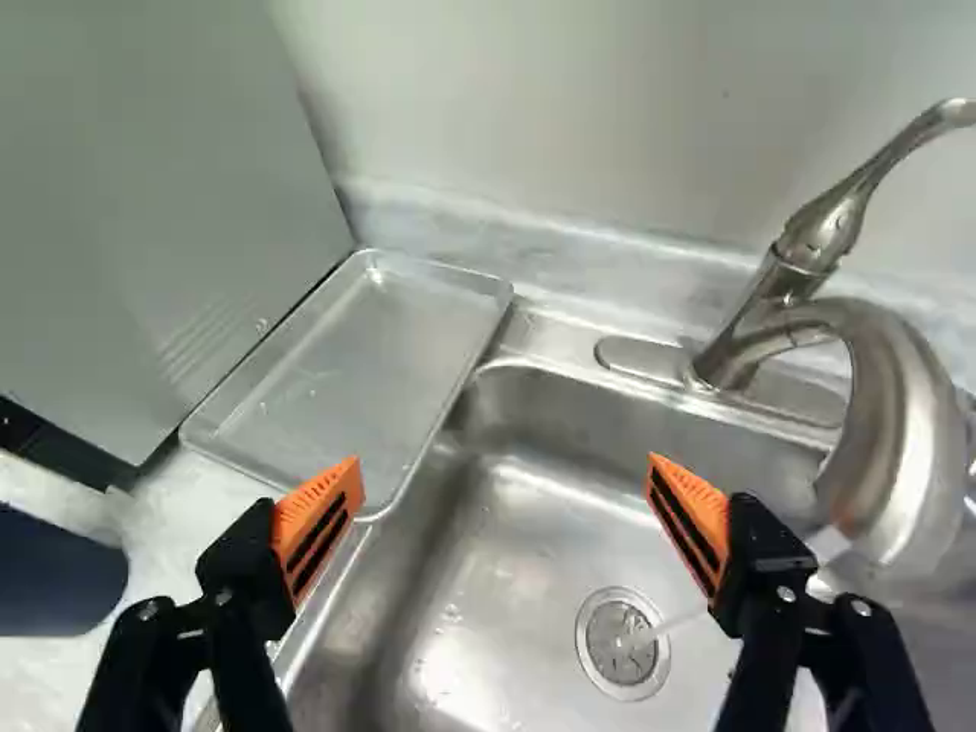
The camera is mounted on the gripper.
From this vantage point, how far off is the metal tray at (x=363, y=369)?
0.415 metres.
Between the faucet at (x=889, y=484) and the round drain at (x=626, y=656), which is nearer the lens?
It's the faucet.
What's the grasp width for the round drain at (x=626, y=656)?
It measures about 0.111 metres.
What distance separates the round drain at (x=626, y=656) from the faucet at (x=889, y=484)?
Just about 0.408 metres.
